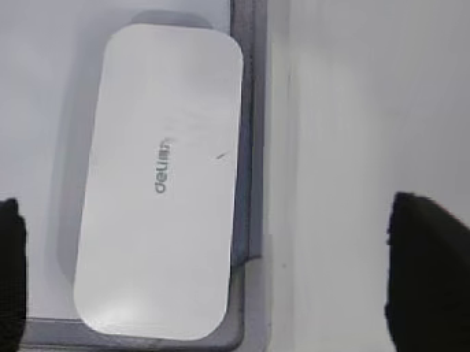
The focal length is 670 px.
How far ahead of the fingertips, along the approach axis, is the eraser located at (158, 180)? Use millimetres. Roughly is fine.
139
Does the eraser located at (158, 180) appear on the right-hand side relative to the gripper? True or false?
False.
